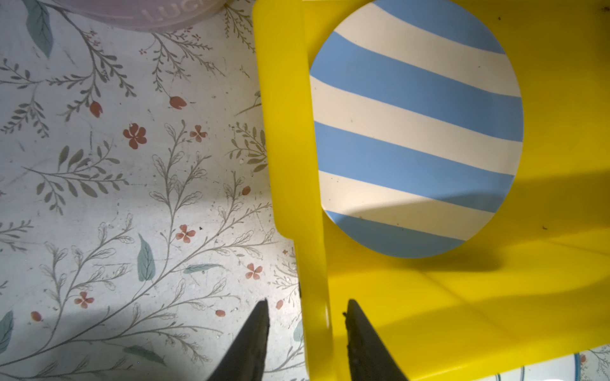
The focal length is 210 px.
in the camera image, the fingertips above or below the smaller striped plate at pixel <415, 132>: below
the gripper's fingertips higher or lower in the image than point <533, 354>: higher
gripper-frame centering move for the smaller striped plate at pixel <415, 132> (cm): right: 9.5; up: 4.8
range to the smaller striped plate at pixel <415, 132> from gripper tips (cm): 15.9
